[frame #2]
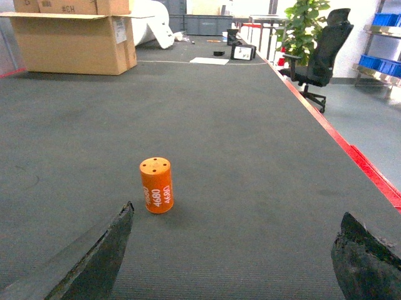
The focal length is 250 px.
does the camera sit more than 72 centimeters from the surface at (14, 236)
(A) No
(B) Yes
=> A
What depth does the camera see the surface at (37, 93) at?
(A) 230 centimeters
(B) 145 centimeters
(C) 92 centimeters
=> C
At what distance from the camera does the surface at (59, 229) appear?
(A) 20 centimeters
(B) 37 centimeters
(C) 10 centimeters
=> B
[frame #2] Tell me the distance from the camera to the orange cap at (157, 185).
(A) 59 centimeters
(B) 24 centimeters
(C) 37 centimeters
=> C
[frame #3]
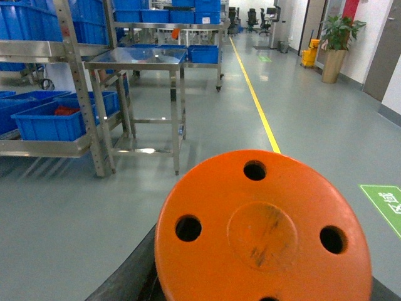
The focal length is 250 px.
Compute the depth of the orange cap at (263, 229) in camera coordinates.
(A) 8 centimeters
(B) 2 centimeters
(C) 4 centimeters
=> A
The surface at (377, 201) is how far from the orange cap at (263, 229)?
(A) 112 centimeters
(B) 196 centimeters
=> B
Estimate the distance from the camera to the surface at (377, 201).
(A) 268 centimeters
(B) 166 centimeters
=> B
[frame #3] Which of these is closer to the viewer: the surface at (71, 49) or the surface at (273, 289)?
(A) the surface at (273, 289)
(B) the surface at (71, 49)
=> A
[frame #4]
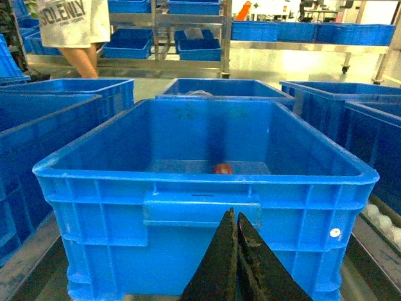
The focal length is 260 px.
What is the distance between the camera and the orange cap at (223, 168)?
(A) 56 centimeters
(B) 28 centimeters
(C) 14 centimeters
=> A
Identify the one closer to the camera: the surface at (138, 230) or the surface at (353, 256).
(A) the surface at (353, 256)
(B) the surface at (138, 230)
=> B
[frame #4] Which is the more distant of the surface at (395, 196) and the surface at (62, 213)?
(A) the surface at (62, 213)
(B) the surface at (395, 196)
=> B
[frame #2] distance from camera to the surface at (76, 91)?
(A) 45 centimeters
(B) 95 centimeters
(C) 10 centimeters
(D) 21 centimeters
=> B
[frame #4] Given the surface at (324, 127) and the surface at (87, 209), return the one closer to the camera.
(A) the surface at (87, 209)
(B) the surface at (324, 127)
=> A
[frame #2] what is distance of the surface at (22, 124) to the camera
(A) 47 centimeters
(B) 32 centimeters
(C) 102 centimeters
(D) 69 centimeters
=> D
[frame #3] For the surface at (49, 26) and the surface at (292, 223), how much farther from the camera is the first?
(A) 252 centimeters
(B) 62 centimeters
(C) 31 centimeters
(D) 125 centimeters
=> D
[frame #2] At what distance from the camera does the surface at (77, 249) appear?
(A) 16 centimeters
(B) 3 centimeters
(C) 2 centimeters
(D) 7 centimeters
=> D
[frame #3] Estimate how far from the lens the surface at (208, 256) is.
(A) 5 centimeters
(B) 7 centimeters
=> B
